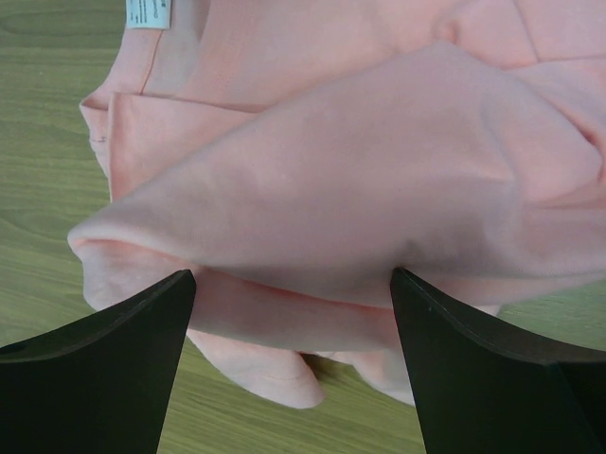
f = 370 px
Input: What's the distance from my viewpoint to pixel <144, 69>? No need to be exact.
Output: 22cm
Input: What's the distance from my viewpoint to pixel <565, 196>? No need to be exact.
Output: 14cm
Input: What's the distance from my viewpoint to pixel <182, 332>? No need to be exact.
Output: 14cm
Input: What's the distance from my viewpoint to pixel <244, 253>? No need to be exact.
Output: 16cm
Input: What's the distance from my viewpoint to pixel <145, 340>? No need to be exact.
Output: 11cm
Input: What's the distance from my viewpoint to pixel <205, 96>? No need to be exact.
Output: 21cm
